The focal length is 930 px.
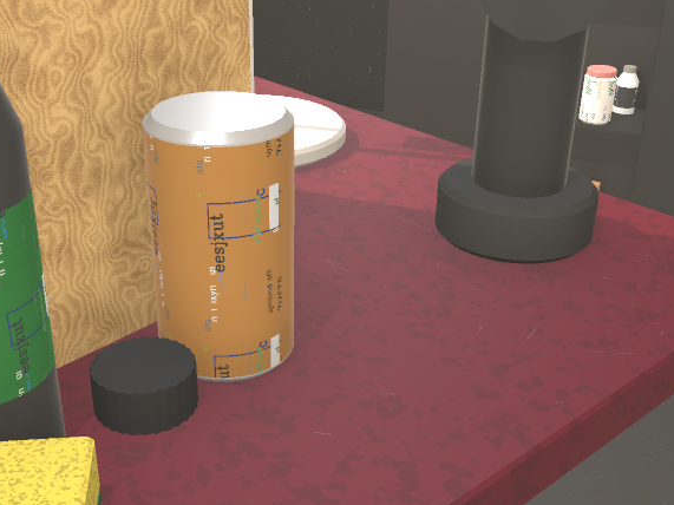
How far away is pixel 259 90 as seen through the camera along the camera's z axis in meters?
0.858

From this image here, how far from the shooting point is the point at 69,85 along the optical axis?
0.397 metres

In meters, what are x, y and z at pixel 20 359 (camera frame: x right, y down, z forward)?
(-0.119, 0.040, 0.345)

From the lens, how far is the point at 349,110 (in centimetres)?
80.9

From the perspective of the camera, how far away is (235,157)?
38.1cm

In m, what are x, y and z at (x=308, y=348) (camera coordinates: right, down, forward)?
(-0.014, 0.048, 0.461)

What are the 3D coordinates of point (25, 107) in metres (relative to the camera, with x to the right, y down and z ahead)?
(-0.129, -0.060, 0.384)

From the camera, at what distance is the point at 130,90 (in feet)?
1.388

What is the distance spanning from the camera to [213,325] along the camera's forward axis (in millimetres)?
414

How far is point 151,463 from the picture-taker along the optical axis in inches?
14.90

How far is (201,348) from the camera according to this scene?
0.421m

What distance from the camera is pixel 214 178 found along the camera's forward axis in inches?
15.09
